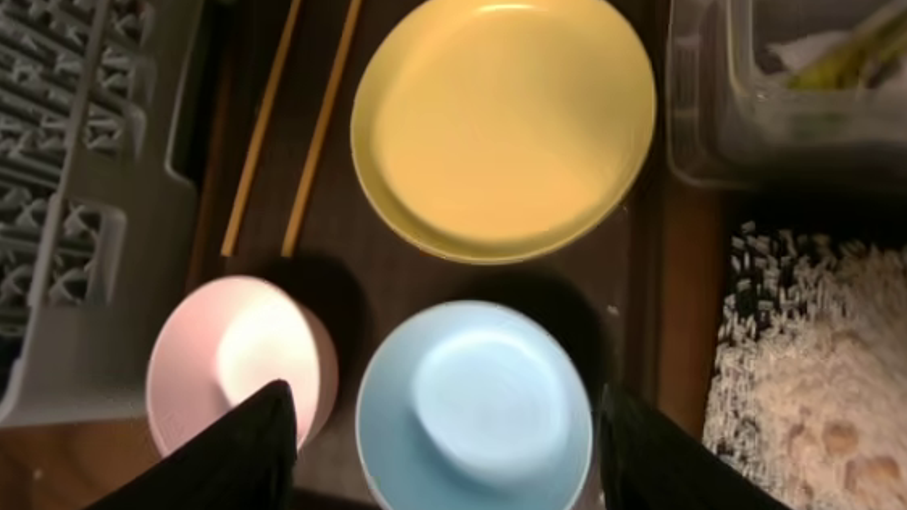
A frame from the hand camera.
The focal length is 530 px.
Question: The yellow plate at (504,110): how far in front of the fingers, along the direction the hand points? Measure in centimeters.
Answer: Approx. 26.6 centimeters.

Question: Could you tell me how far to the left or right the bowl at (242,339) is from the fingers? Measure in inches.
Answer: Around 5.3 inches left.

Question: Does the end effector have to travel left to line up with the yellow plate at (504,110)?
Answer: No

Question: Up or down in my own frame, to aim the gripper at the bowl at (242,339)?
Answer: Go down.

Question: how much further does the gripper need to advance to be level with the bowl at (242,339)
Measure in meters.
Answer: 0.216 meters in the pointing direction.

